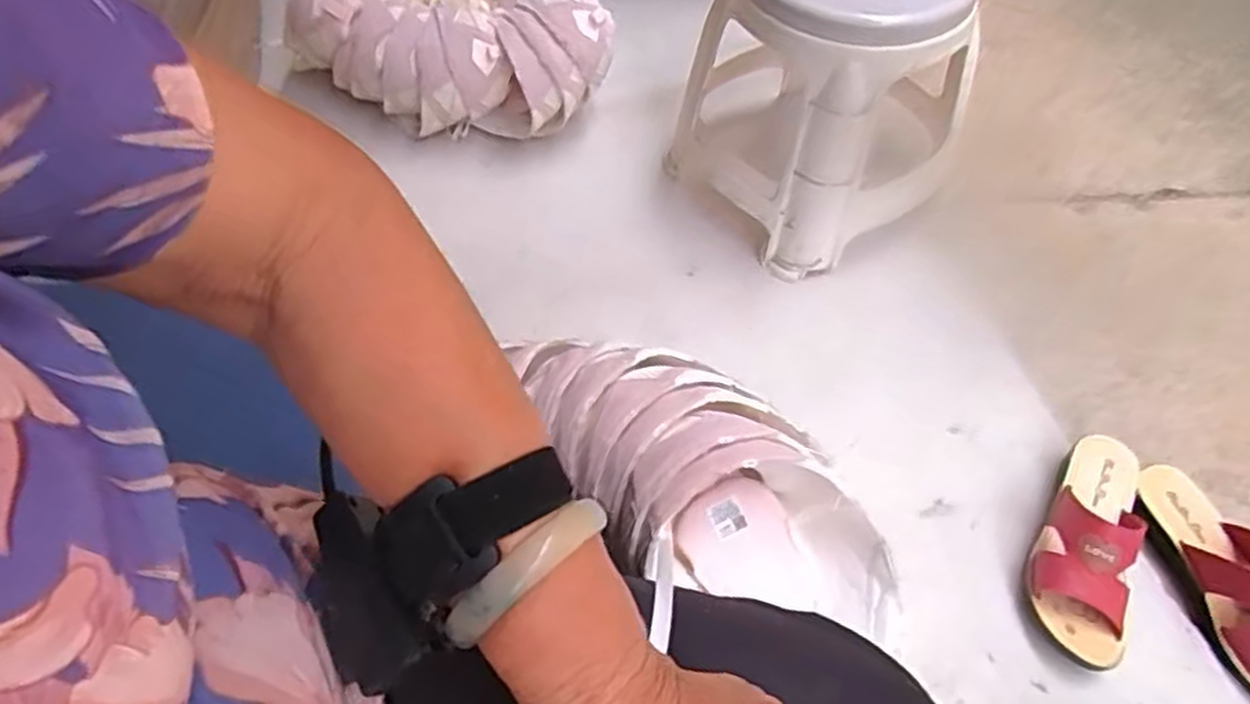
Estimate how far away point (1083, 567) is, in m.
0.69
